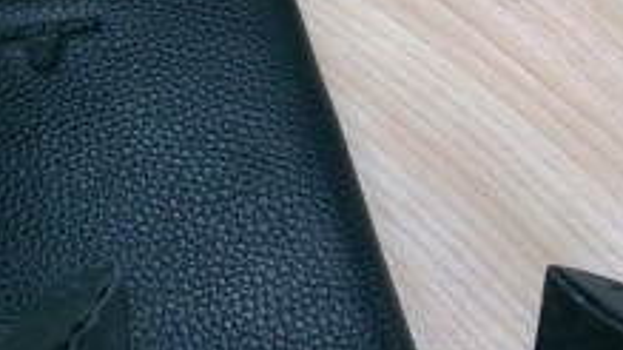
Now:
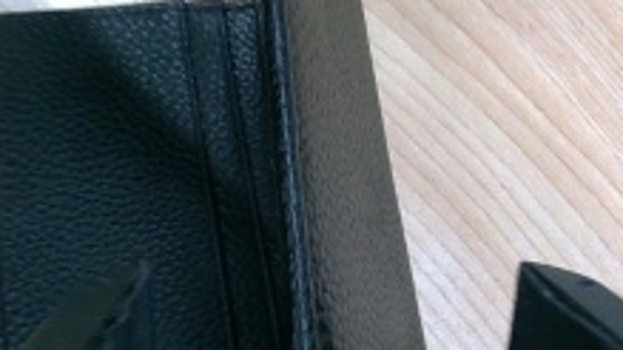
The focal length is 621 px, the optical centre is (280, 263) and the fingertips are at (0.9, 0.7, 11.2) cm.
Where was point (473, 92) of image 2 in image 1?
[462, 60]
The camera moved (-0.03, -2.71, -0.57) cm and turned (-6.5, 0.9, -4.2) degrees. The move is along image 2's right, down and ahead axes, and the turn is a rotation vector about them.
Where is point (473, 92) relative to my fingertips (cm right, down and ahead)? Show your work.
Same point in image 1: (462, 60)
Lens distortion: small
Without the rotation = (462, 60) rotated by (6.5, -0.9, 4.2) degrees = (477, -6)
Shift in y = -6 - 92 = -98 px
Pixels from centre = -6 - 263 = -269 px
Depth = (focal length * move down - pixels from centre * move ahead) / shift = (621 * (-2.71) - (-269) * (-0.57)) / (-98) = (-1682.91 - 153.33) / (-98) = -1836.24 / (-98) = 18.7 cm
Right of the camera = (x - centre x) * depth / focal length = (473 - 280) * 18.7 / 621 = 5.8 cm
Down from the camera = (y - centre y) * depth / focal length = (92 - 263) * 18.7 / 621 = -5.1 cm
From the fingertips = (right, down, depth) - fingertips = (5.8, -5.1, 18.7) - (0.9, 0.7, 11.2) = (4.9, -5.8, 7.5) cm
Would the fingertips close on that exact spot? no
